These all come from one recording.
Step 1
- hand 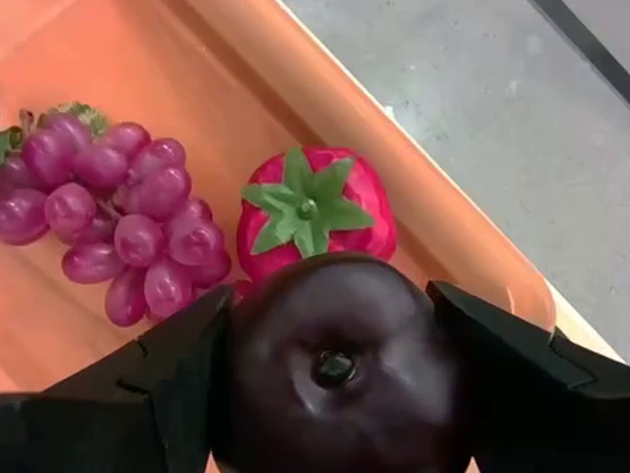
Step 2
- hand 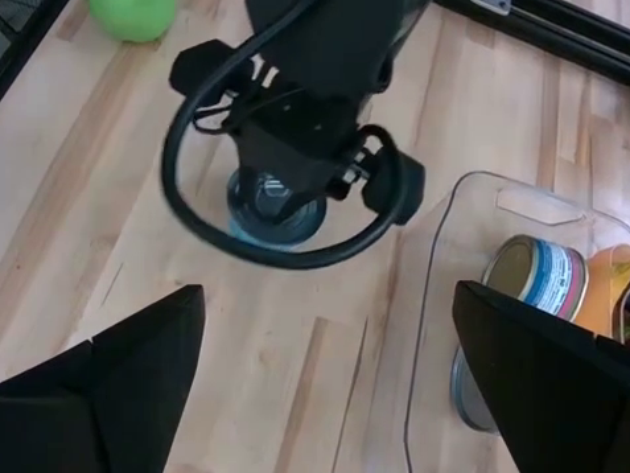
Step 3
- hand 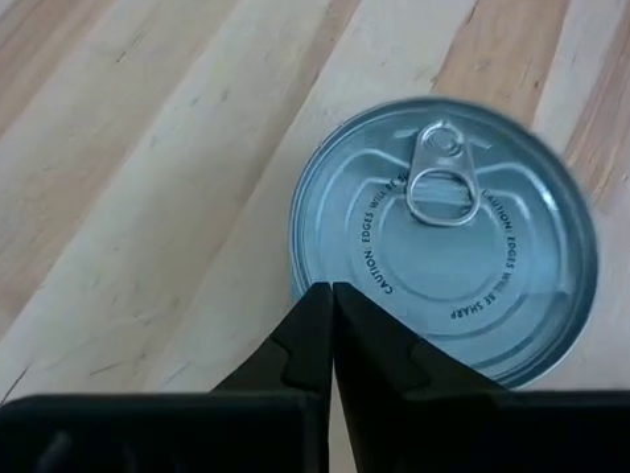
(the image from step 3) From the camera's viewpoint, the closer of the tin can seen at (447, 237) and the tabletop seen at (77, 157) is the tin can.
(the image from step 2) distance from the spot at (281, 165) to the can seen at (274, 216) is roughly 0.103 m
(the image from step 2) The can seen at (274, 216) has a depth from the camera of 0.340 m.
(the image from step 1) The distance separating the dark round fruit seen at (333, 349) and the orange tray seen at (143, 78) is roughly 0.179 m.
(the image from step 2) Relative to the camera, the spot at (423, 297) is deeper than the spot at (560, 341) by 0.325 m.
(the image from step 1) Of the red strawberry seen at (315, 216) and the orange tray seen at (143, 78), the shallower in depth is the red strawberry.
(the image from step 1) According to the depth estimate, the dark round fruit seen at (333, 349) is 0.078 m from the camera.
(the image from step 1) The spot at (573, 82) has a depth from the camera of 1.268 m.
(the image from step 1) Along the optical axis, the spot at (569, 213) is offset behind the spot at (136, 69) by 1.012 m.
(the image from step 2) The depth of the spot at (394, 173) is 0.266 m.
